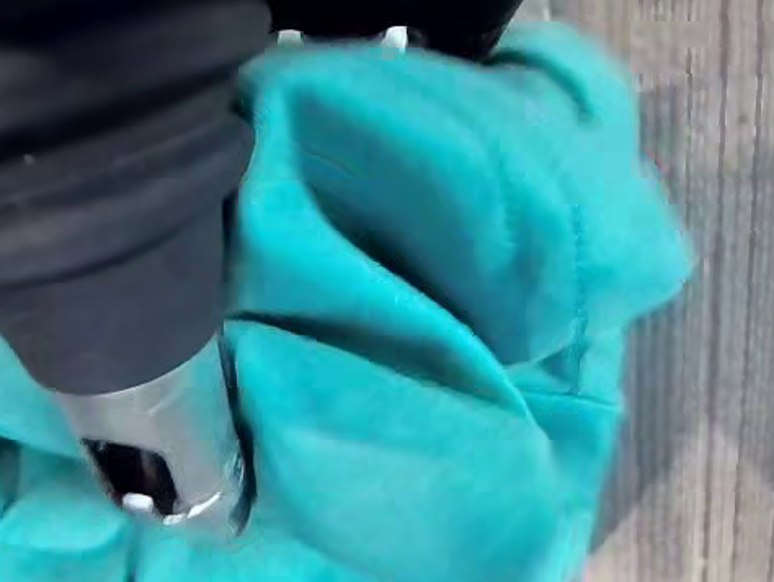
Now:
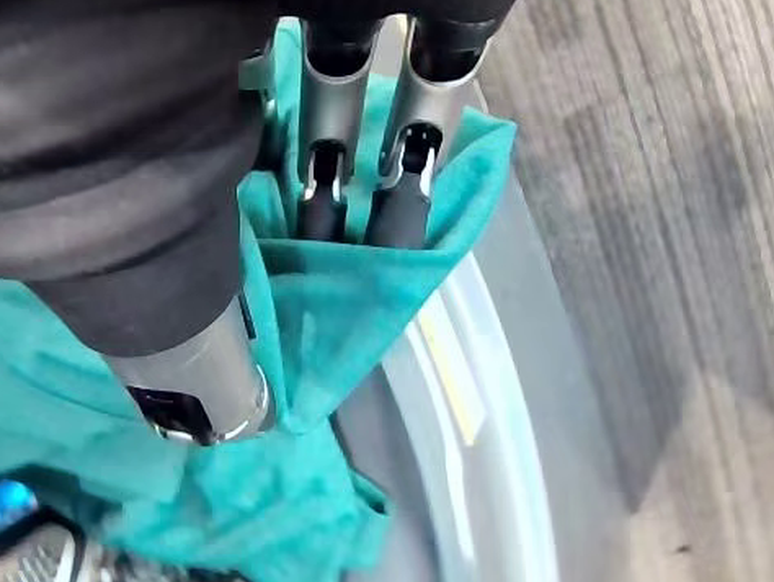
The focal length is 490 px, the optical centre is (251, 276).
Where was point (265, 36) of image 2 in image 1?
on the gripper
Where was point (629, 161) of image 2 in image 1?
[701, 164]
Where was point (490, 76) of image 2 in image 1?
[566, 24]
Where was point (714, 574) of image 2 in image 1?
out of view
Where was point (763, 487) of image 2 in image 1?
[736, 563]
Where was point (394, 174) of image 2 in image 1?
moved
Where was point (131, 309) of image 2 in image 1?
on the gripper
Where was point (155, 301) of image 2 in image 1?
on the gripper
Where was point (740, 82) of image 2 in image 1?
out of view
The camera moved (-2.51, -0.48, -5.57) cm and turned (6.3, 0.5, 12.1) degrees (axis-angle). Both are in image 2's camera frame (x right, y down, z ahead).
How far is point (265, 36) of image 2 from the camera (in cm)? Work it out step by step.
Match in image 1: it moves with the camera, so can't triangulate
Estimated depth ~ 6.3 cm
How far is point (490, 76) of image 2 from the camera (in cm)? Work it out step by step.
Match in image 1: (566, 24)
Lens distortion: small
Corrected for the turn = (566, 24) rotated by (-6.3, -0.5, -12.1) degrees = (492, 34)
Parallax in y = 34 - 76 = -42 px
Pixels from centre = 34 - 276 = -242 px
Depth = (focal length * move down - pixels from centre * move ahead) / parallax = (490 * (-0.48) - (-242) * (-5.57)) / (-42) = (-235.2 - 1347.94) / (-42) = -1583.14 / (-42) = 37.7 cm
